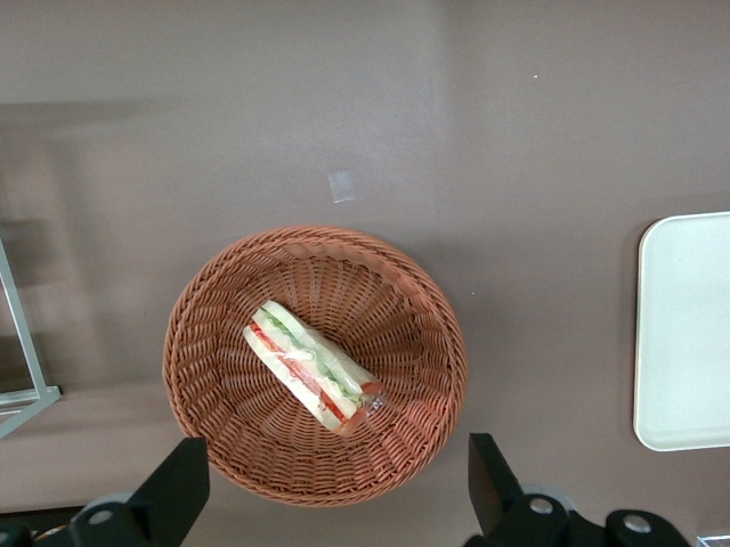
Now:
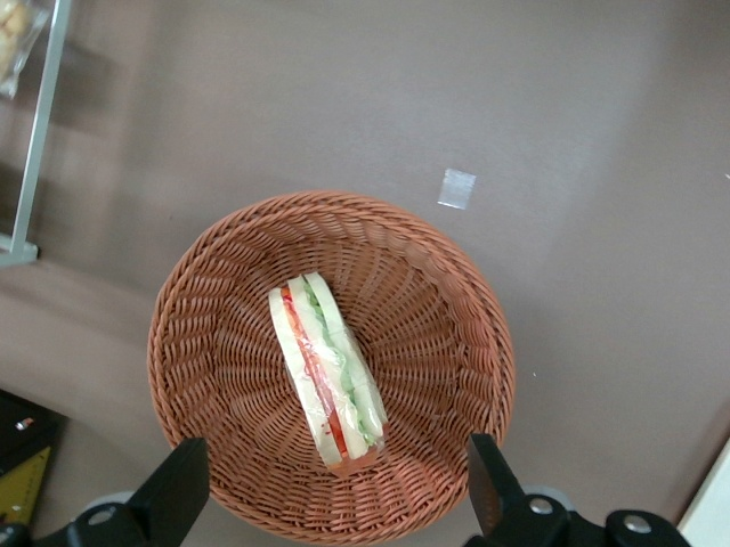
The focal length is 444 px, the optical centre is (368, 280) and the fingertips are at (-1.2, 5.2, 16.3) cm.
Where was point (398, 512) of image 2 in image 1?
[420, 444]
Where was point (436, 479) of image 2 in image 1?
[435, 406]
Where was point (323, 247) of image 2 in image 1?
[267, 279]
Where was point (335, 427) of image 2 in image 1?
[329, 403]
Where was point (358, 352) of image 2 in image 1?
[325, 343]
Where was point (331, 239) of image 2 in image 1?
[269, 270]
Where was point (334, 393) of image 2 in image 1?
[317, 380]
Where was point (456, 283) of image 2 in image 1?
[371, 257]
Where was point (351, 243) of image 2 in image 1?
[286, 265]
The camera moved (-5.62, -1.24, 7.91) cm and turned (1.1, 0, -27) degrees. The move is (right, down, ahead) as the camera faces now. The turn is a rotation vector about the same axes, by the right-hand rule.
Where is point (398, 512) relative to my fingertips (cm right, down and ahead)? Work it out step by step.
Same point in image 1: (420, 444)
Lens distortion: small
With the camera's turn undone = (420, 444) rotated by (-1.1, 0, 27) degrees = (338, 459)
Shift in x = 338 - 398 = -60 px
Pixels from centre = 338 - 368 = -30 px
Depth = (focal length * move right - pixels from centre * move ahead) / shift = (444 * (-5.62) - (-30) * 7.91) / (-60) = (-2495.28 - (-237.3)) / (-60) = -2257.98 / (-60) = 37.6 cm
Right of the camera ~ 2.6 cm
Down from the camera ~ 19.8 cm
Offset = (right, down, depth) - fingertips = (2.6, 19.8, 37.6) - (-1.2, 5.2, 16.3) = (3.8, 14.6, 21.3) cm
If I closed now, would that point be between the fingertips? no
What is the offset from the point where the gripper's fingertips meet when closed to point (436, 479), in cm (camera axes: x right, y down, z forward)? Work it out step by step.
Same point in image 1: (435, 406)
Lens distortion: small
With the camera's turn undone = (435, 406) rotated by (-1.1, 0, 27) degrees = (369, 432)
Shift in x = 369 - 436 = -67 px
Pixels from centre = 369 - 368 = 1 px
Depth = (focal length * move right - pixels from centre * move ahead) / shift = (444 * (-5.62) - 1 * 7.91) / (-67) = (-2495.28 - 7.91) / (-67) = -2503.19 / (-67) = 37.4 cm
Right of the camera ~ 5.8 cm
Down from the camera ~ 17.0 cm
Offset = (right, down, depth) - fingertips = (5.8, 17.0, 37.4) - (-1.2, 5.2, 16.3) = (7.0, 11.8, 21.1) cm
If I closed now, would that point be between the fingertips? no
